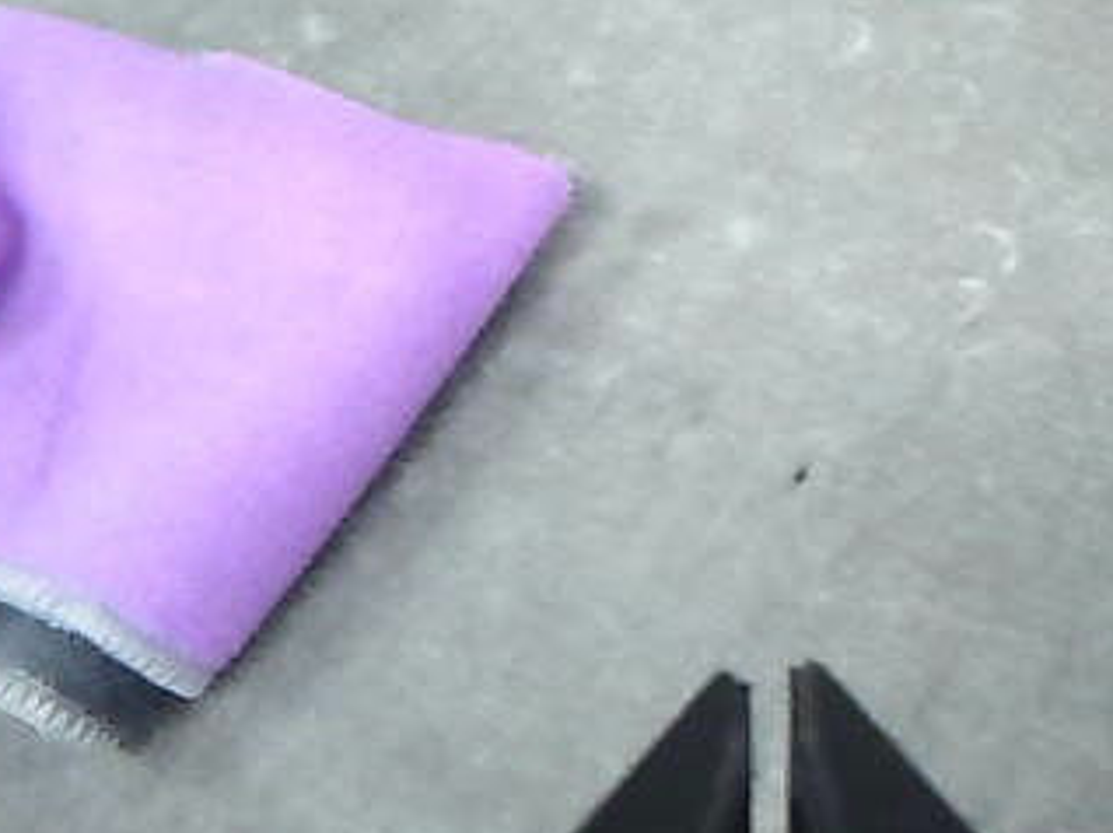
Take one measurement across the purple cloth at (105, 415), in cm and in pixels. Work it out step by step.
Physical size ≈ 11.8 cm
Edges: (10, 605), (279, 70)
Size in the image = √((279 - 10)² + (605 - 70)²) = 599 px
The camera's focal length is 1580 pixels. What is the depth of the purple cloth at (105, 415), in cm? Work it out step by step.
Depth = focal length × physical size / size in the image = 1580 × 11.8 / 599 = 31.1 cm
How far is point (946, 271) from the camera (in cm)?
29.7
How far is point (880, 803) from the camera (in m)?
0.10
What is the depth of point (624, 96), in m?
0.34
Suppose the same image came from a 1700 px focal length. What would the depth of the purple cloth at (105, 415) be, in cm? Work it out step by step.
Depth = focal length × physical size / size in the image = 1700 × 11.8 / 599 = 33.5 cm
